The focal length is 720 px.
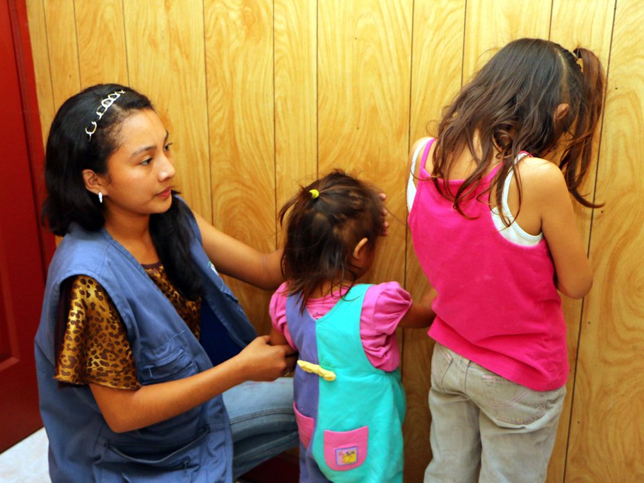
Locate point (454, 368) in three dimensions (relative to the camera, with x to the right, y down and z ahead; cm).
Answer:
(25, 24, 139)

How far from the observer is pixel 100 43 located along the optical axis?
194 centimetres

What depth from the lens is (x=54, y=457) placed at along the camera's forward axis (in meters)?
1.64

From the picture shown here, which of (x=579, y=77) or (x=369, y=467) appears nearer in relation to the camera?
(x=579, y=77)

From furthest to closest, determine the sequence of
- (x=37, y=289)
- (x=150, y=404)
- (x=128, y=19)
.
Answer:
(x=37, y=289) → (x=128, y=19) → (x=150, y=404)

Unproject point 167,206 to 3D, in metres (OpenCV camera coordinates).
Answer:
(-0.33, -0.07, 1.51)

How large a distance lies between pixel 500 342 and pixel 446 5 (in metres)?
0.68

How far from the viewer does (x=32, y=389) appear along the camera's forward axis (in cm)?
228

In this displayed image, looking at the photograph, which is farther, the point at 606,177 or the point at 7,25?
the point at 7,25

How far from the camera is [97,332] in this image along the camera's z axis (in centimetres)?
141

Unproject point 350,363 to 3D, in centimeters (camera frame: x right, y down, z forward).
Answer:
(6, 24, 143)

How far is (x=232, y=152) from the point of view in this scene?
1.83 meters

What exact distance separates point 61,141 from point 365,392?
2.59 feet

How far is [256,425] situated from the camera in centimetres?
172

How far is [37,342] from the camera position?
1.56 m

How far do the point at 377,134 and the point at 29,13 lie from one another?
1.14 meters

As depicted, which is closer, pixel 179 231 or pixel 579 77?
pixel 579 77

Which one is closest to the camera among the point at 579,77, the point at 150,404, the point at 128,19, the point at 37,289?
the point at 579,77

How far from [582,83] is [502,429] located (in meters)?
0.64

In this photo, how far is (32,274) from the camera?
2.21 metres

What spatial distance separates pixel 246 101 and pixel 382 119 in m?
0.37

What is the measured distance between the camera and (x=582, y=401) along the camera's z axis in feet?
5.15

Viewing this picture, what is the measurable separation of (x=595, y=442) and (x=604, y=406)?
0.09m
